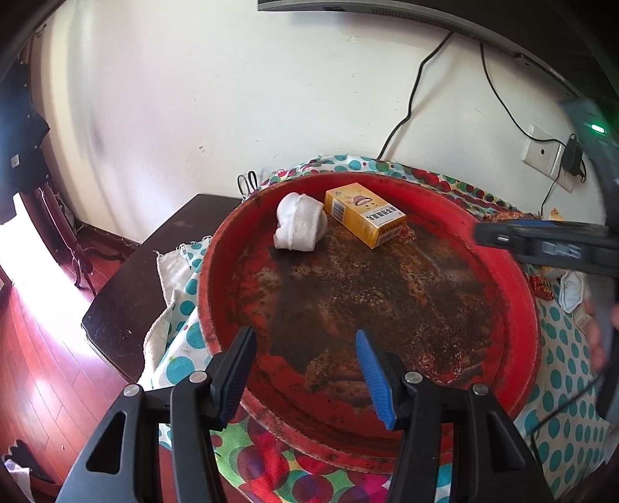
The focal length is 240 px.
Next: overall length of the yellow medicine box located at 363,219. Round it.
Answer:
9 centimeters
